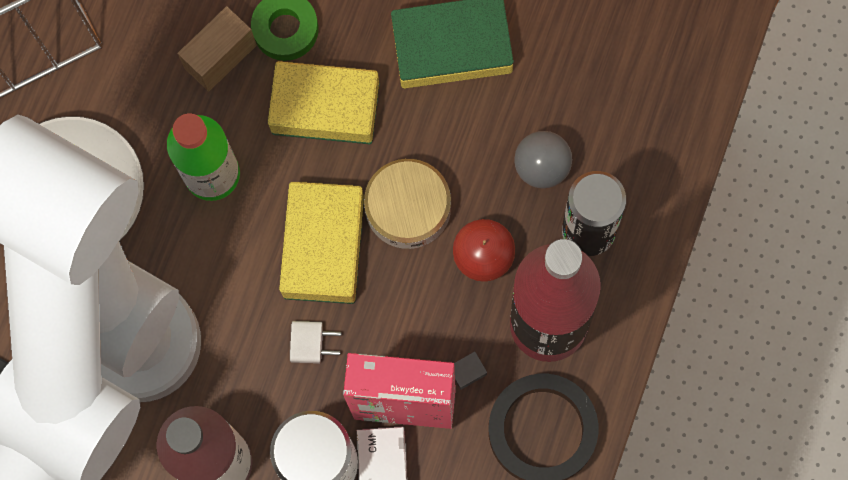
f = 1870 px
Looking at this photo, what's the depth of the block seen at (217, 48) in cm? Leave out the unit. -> 185
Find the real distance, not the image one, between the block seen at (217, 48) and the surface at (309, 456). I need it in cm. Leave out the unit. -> 43
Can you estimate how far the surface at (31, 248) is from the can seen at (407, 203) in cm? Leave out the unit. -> 55
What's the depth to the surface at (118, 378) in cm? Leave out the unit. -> 179
